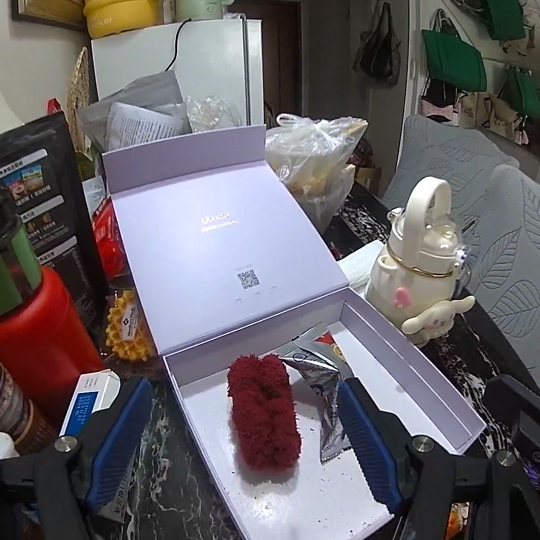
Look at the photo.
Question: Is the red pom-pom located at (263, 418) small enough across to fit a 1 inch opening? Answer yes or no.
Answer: no

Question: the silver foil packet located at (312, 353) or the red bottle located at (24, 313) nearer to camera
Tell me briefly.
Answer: Going with the red bottle.

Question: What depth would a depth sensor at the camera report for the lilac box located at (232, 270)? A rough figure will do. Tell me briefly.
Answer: 13 inches, roughly.

